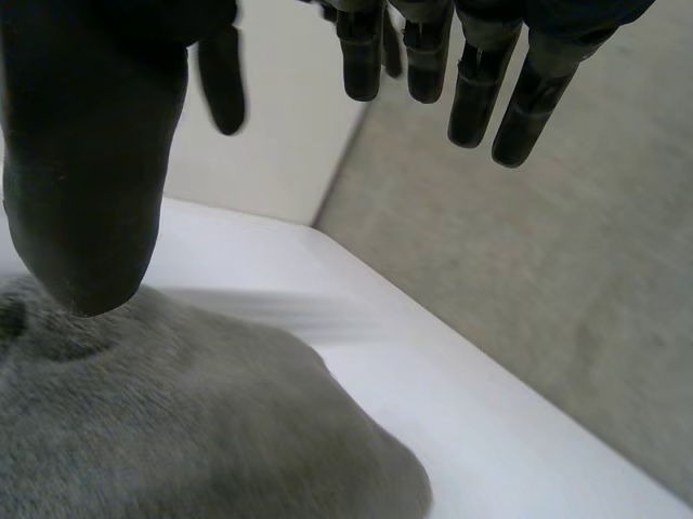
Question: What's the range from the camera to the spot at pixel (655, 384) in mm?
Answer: 536 mm

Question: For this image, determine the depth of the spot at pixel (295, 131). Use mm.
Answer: 841 mm

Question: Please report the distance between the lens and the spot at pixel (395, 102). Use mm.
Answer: 874 mm

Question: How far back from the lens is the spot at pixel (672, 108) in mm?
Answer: 553 mm

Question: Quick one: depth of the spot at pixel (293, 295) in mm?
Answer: 592 mm

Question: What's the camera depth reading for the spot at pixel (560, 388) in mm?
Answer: 610 mm

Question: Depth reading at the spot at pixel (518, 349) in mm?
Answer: 657 mm

